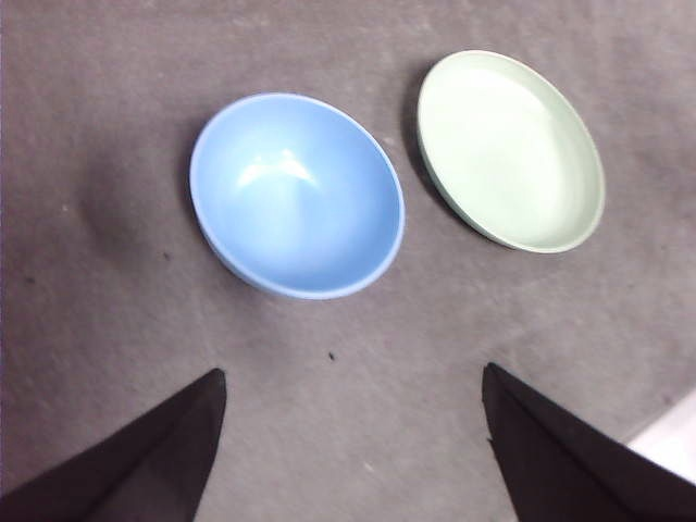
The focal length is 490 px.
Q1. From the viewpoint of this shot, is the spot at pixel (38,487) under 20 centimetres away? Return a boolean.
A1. true

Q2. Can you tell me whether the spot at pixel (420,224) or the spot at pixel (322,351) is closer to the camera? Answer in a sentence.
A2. The spot at pixel (322,351) is closest.

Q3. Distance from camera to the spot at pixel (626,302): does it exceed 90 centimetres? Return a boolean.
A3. false

